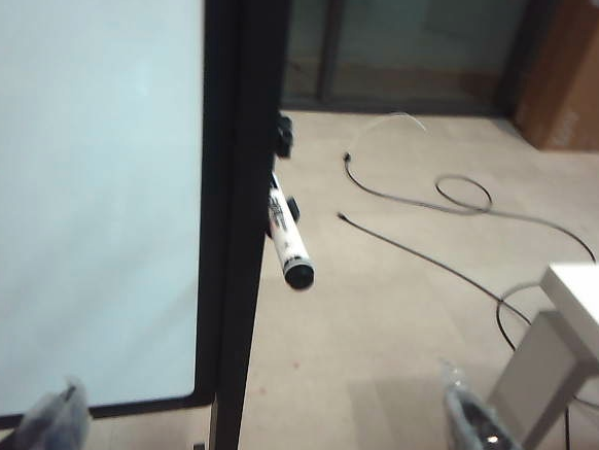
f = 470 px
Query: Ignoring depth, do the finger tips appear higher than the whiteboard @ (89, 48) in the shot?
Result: No.
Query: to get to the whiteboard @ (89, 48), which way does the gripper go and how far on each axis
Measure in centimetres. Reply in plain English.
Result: Using the gripper's own axes, the move from the fingertips to the whiteboard is 8.8 centimetres left, 3.5 centimetres up and 14.5 centimetres forward.
